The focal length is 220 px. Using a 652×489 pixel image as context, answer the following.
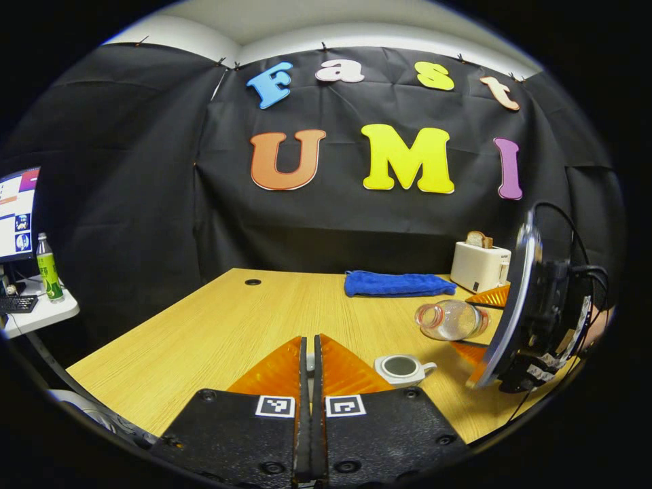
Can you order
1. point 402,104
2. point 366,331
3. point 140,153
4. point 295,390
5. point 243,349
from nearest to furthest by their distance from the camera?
1. point 295,390
2. point 243,349
3. point 366,331
4. point 140,153
5. point 402,104

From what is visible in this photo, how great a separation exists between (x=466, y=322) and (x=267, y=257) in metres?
0.717

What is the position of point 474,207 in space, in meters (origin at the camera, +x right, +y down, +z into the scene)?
(0.555, -0.159, 0.662)

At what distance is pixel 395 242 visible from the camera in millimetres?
718

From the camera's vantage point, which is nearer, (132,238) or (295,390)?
(295,390)

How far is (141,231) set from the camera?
21.57 inches

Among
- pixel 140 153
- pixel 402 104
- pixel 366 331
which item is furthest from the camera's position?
pixel 402 104

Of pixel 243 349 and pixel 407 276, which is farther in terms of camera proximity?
pixel 407 276

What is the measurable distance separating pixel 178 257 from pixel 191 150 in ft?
1.666

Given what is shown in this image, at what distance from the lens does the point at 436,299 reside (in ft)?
1.741

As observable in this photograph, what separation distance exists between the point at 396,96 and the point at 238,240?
952mm

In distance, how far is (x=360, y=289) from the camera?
57.8 centimetres

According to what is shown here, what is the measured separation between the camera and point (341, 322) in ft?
1.386

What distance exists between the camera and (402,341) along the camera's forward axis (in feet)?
1.117

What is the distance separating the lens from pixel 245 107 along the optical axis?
29.72 inches

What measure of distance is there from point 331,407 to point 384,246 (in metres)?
0.697

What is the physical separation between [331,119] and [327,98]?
0.141m

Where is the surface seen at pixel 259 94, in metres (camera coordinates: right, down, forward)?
(-0.297, -0.804, 0.752)

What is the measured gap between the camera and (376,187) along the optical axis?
0.717 meters

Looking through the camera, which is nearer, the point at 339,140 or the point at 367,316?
the point at 367,316

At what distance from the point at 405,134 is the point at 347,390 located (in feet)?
2.822

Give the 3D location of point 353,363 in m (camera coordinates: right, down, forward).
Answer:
(0.017, 0.078, 0.108)

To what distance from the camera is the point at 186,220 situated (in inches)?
28.80
